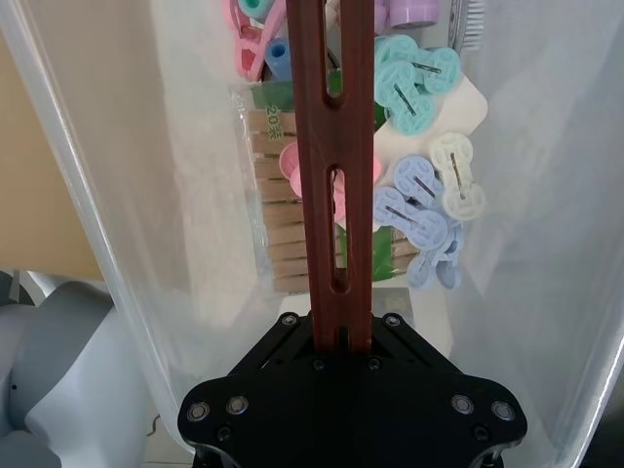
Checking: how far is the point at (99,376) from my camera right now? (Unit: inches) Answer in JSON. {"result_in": 20.6}
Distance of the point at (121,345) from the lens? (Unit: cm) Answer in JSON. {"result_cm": 55.1}
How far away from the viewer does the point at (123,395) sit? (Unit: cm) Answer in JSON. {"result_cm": 59.1}
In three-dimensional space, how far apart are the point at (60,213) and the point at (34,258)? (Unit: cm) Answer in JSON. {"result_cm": 10.0}
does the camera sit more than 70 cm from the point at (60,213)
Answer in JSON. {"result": false}
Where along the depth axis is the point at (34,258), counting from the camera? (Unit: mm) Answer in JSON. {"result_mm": 466}
